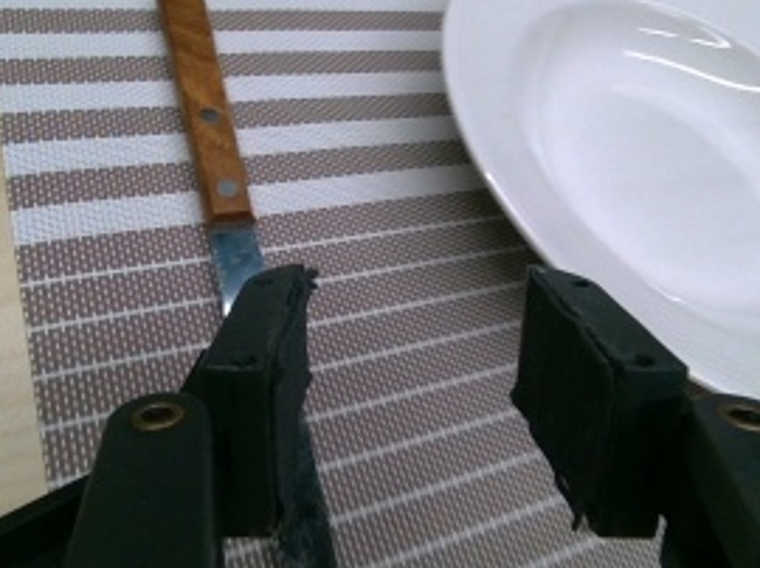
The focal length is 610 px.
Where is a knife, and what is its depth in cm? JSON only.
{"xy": [206, 111], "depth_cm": 18.5}
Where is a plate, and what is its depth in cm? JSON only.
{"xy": [710, 170], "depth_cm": 23.9}
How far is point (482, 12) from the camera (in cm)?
20.6
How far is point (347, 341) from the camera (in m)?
0.170
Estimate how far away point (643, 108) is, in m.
0.245
